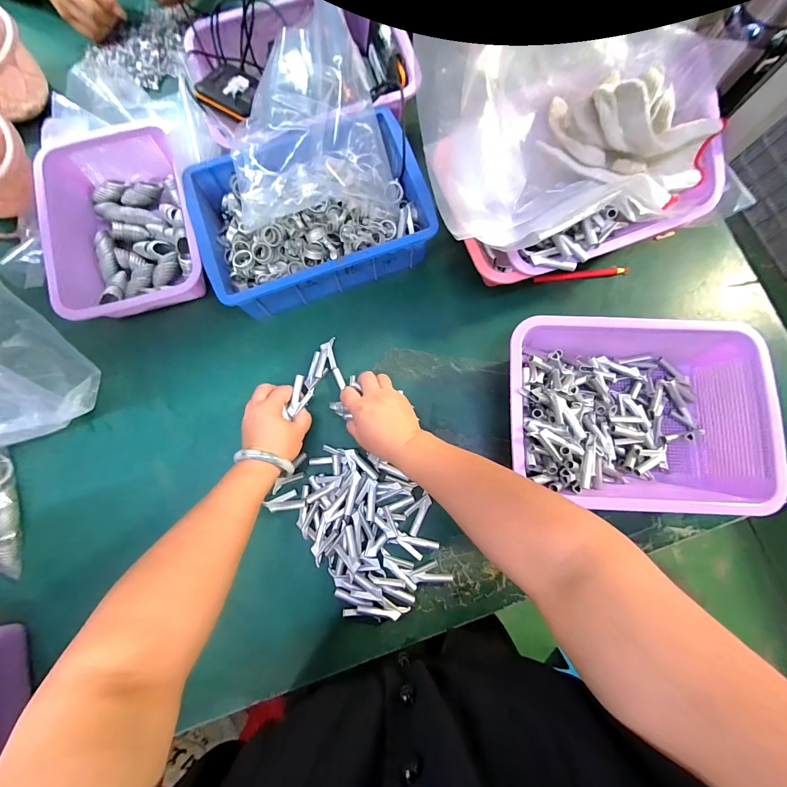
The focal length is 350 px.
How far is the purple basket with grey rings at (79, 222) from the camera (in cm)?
49.6
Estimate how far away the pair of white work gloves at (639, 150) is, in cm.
38.0
